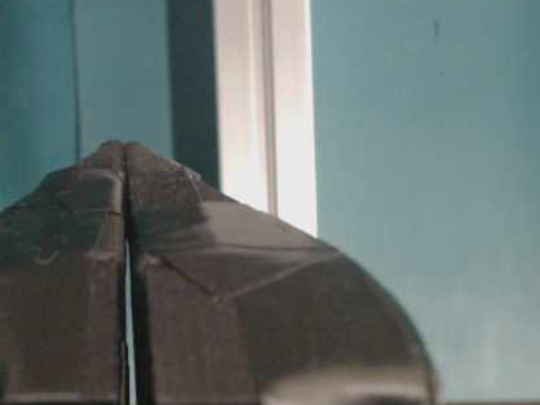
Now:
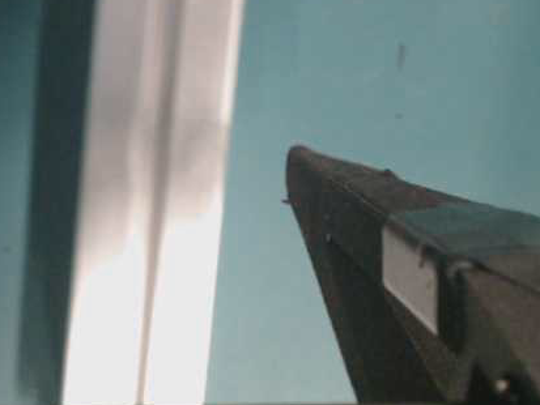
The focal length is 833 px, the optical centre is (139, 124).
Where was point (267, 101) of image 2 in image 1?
[340, 73]
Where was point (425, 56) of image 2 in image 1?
[454, 27]
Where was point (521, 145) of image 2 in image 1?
[534, 84]
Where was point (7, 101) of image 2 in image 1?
[153, 96]
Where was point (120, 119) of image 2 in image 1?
[239, 95]
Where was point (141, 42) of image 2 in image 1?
[248, 42]
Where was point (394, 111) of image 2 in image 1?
[435, 70]
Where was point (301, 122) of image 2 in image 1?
[367, 86]
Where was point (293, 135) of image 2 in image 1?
[363, 96]
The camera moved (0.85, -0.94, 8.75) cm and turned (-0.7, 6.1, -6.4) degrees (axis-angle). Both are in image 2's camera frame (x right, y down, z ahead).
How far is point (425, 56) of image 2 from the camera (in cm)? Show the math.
In image 1: (454, 27)
Lens distortion: small
With the camera's turn undone = (454, 27) rotated by (0.7, -6.1, 6.4) degrees = (366, 50)
Shift in x = 366 − 425 = -59 px
Pixels from centre = 366 − 139 = 227 px
Depth = (focal length × move right − pixels from centre × move ahead) / shift = (833 × 0.85 − 227 × 8.75) / (-59) = (708.05 − 1986.25) / (-59) = -1278.2 / (-59) = 21.7 cm
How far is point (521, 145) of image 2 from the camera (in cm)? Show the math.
In image 1: (534, 84)
Lens distortion: small
With the camera's turn undone = (534, 84) rotated by (0.7, -6.1, 6.4) degrees = (433, 113)
Shift in x = 433 − 521 = -88 px
Pixels from centre = 433 − 139 = 294 px
Depth = (focal length × move right − pixels from centre × move ahead) / shift = (833 × 0.85 − 294 × 8.75) / (-88) = (708.05 − 2572.5) / (-88) = -1864.45 / (-88) = 21.2 cm
